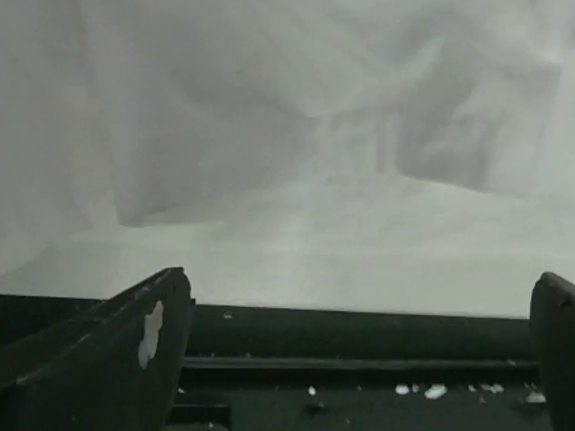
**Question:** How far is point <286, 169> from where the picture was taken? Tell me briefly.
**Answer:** Measured from the camera, point <286, 169> is 21.3 cm away.

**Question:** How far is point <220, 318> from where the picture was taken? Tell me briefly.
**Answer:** Measured from the camera, point <220, 318> is 23.8 cm away.

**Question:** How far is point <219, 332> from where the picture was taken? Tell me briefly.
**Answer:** Measured from the camera, point <219, 332> is 24.1 cm away.

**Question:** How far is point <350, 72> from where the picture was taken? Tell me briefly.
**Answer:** Measured from the camera, point <350, 72> is 20.1 cm away.

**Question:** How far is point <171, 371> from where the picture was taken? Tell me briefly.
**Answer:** Measured from the camera, point <171, 371> is 14.1 cm away.

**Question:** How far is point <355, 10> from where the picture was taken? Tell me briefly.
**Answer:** Measured from the camera, point <355, 10> is 19.2 cm away.

